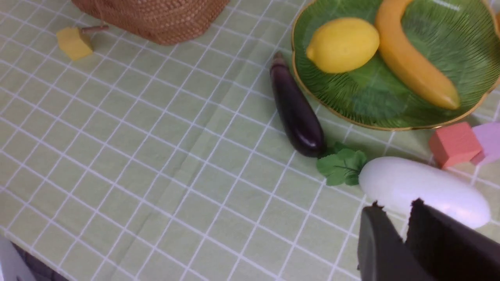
Ignore everything else; how wide is the yellow block, in mm? Answer in JSON.
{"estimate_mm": 46}
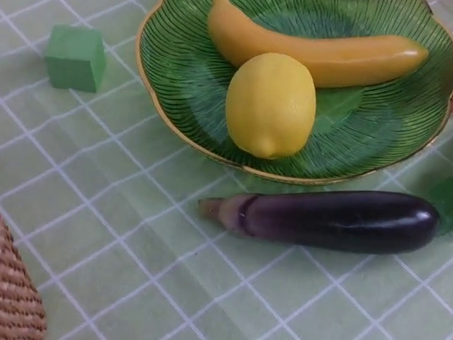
Ignore everything else; how wide is the eggplant, in mm? Answer in JSON.
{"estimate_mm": 38}
